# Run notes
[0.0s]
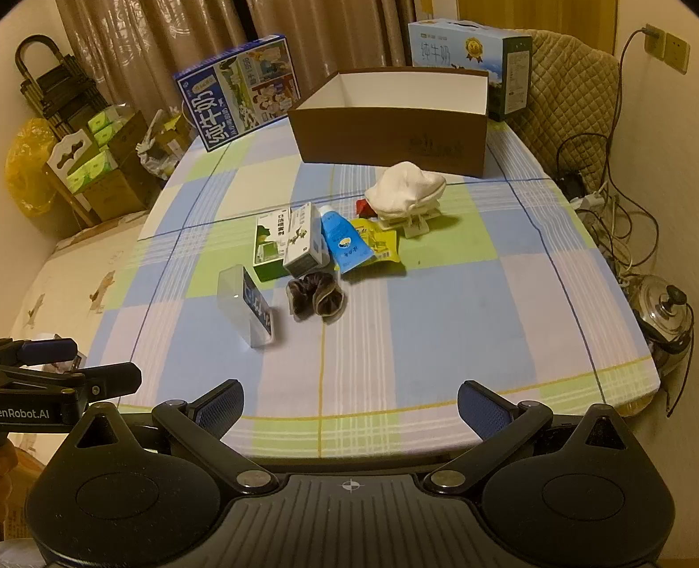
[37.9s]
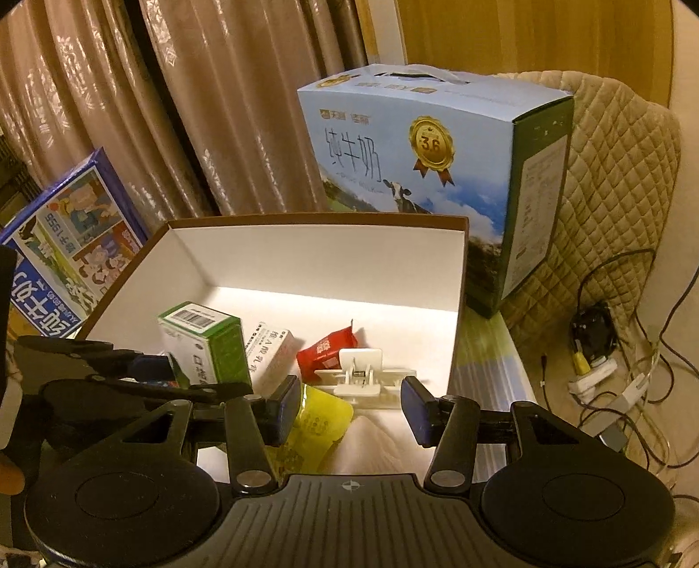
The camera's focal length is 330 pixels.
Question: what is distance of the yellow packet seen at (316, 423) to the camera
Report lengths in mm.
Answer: Approx. 237 millimetres.

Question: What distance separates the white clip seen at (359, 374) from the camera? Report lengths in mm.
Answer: Approx. 253 millimetres.

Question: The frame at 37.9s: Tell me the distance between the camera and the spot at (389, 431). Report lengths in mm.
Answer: Approx. 249 millimetres.

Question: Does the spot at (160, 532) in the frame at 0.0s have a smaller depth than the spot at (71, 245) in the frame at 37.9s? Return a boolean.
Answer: True

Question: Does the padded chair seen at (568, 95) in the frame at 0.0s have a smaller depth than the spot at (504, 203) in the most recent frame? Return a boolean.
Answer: False

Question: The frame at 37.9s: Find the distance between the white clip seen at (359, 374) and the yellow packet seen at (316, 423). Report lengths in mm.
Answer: Approx. 52 millimetres.

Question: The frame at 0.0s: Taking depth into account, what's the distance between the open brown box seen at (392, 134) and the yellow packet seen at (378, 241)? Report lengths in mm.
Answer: Approx. 205 millimetres.

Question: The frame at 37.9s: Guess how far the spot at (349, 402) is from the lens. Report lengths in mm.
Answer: Approx. 251 millimetres.

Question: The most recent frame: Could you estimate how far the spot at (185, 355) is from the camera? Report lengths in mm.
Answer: Approx. 193 millimetres.

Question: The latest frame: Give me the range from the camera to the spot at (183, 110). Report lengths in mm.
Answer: Approx. 1088 millimetres.

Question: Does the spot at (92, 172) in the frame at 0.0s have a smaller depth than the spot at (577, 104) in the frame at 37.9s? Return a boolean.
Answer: False

